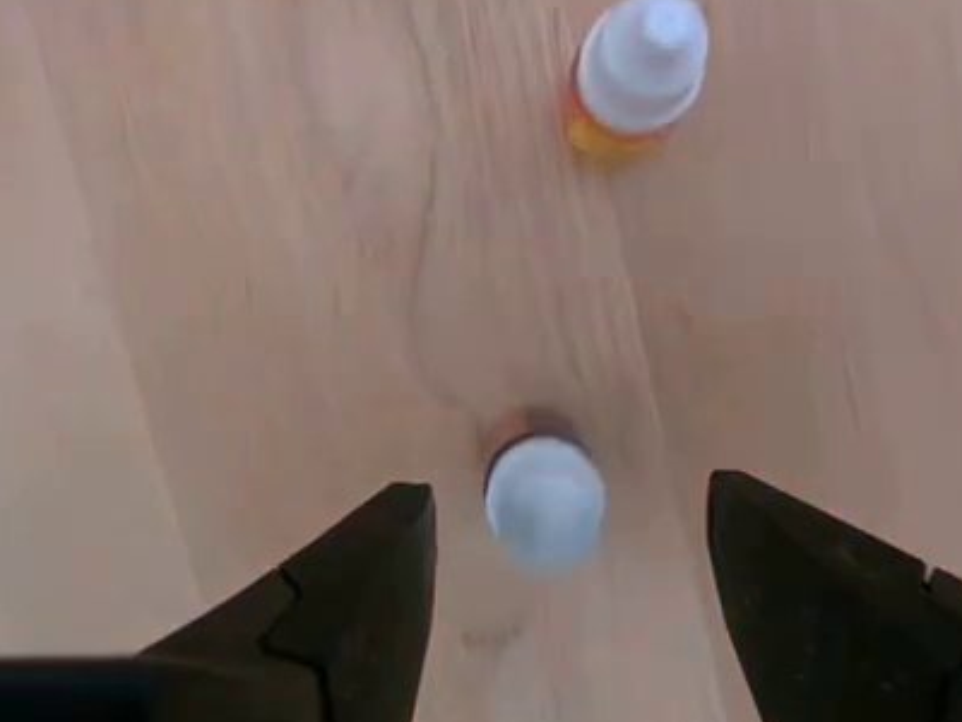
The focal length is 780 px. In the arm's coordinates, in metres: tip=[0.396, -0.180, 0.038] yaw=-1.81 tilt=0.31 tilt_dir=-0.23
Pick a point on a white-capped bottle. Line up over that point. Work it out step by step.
White-capped bottle: at (544, 501)
Where the gripper would land: (574, 501)
Gap right in the picture ≈ -0.004 m
Gap up in the picture ≈ 0.000 m
Picture right, in the arm's axes = (cos(yaw), sin(yaw)) = (cos(-1.81), sin(-1.81)) = (-0.237, -0.972)
Picture up, in the arm's axes = (-sin(yaw), cos(yaw)) = (0.972, -0.237)
Move = gap right * picture right + gap up * picture up = -0.004 * (-0.237, -0.972) + 0.000 * (0.972, -0.237) = (0.001, 0.004) m
Goal = tip + move = (0.396, -0.180) + (0.001, 0.004) = (0.397, -0.176) m
Distance to move = sqrt(0.001^2 + 0.004^2) = 0.004 m
Lined up to begin with (within 0.02 m)? 0.004 < 0.02, so yes
